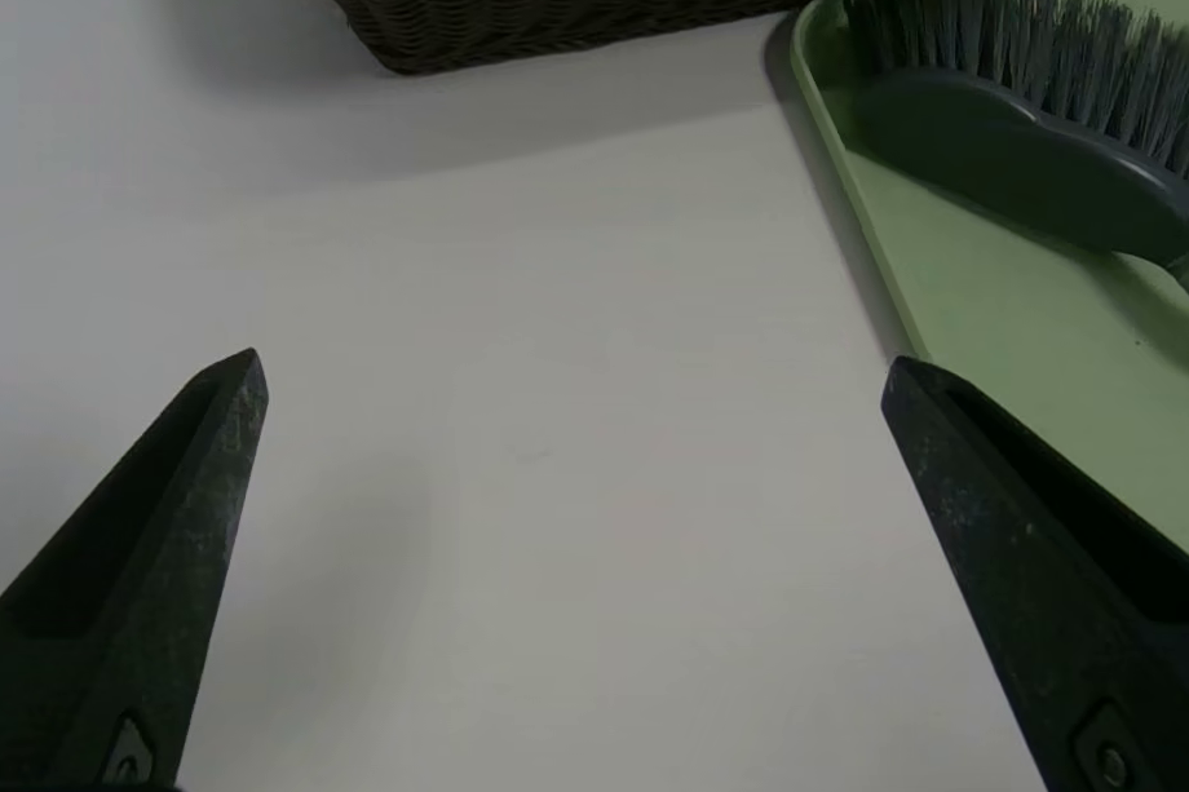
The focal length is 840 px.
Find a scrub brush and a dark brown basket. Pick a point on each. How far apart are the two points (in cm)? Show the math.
Scrub brush: pixel (1046, 102), depth ≈ 30.1 cm
Dark brown basket: pixel (454, 1), depth ≈ 30.8 cm
Difference across the image ≈ 22.0 cm
Depth difference = 30.8 - 30.1 = 0.7 cm
Distance = √(difference across the image² + depth difference²) = √(22.0² + 0.7²) = 22.0 cm
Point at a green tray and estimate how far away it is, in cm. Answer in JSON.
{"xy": [1068, 328], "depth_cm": 31.3}
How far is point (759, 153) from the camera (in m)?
0.347
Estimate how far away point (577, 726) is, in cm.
26.7
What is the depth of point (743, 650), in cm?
27.5
